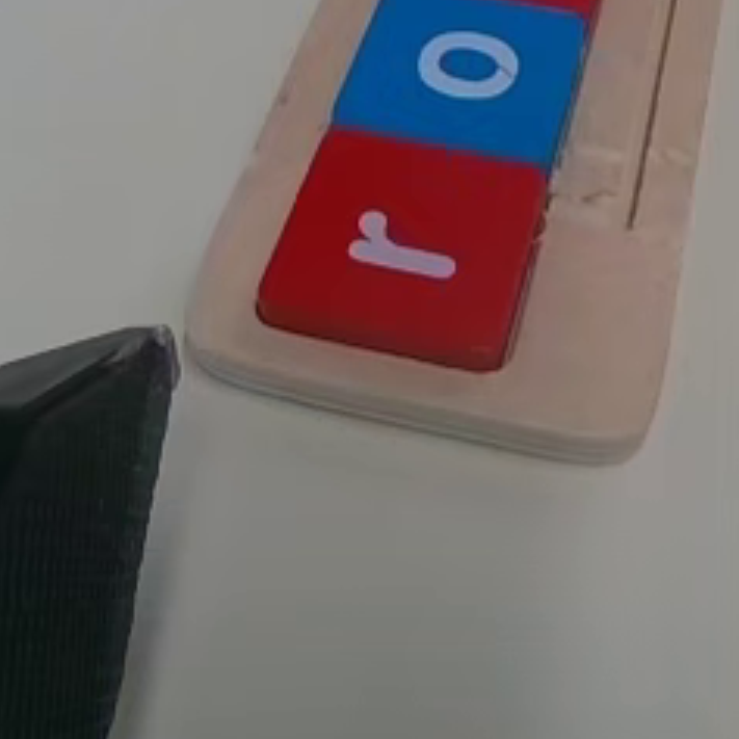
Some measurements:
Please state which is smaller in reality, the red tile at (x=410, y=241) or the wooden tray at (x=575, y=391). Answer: The red tile.
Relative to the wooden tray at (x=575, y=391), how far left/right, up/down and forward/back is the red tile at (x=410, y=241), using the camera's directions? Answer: Left 2.2 cm, up 2.0 cm, forward 0.5 cm.
